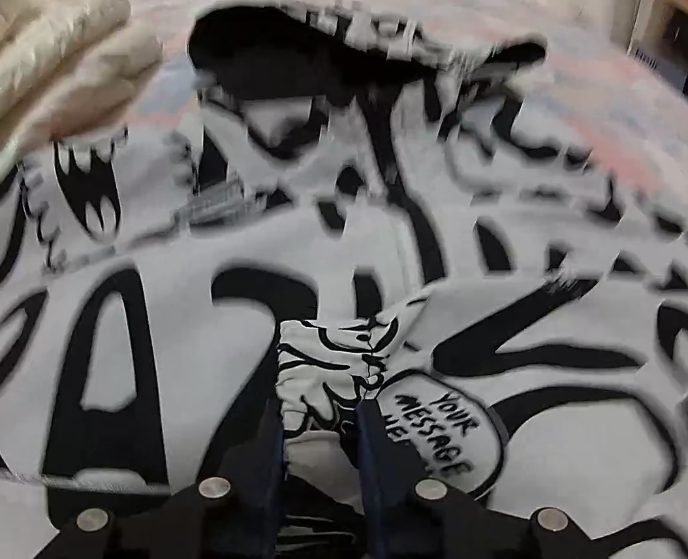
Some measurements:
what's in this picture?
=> A gripper is holding part of a black-and-white printed garment that's spread out on a soft pastel-patterned surface.
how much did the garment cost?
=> Can't tell the price from the photo.
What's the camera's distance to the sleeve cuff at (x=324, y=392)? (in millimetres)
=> I'd say 120 millimeters.
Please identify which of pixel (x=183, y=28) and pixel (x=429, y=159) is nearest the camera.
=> Pixel (x=429, y=159), it seems.
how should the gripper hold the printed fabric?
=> Gently, without snagging or tearing it
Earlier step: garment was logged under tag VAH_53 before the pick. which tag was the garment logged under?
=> VAH_53
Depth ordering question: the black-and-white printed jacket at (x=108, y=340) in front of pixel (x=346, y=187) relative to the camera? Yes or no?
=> yes
